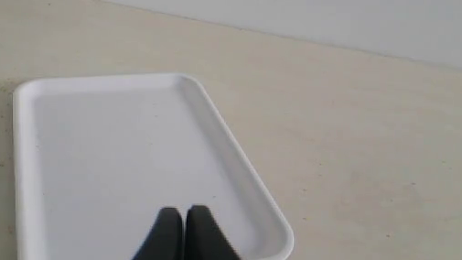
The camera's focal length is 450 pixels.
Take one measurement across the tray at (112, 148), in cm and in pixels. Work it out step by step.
Real span ~ 20.2 cm
Opposite edges: (16, 195), (262, 182)
Span in pixels = sqrt((262 - 16)**2 + (195 - 182)**2) = 246 px
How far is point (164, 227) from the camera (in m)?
0.101
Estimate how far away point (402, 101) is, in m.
0.563
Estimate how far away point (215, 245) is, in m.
0.094
